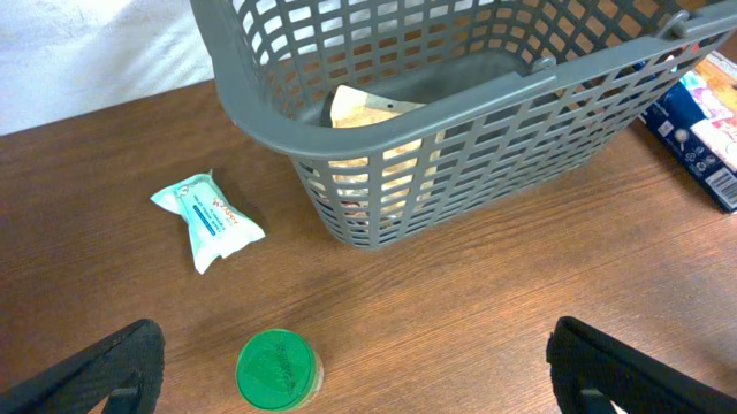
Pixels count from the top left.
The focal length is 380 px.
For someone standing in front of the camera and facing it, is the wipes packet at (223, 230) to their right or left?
Right.
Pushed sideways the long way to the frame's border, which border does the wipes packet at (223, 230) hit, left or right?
Right.
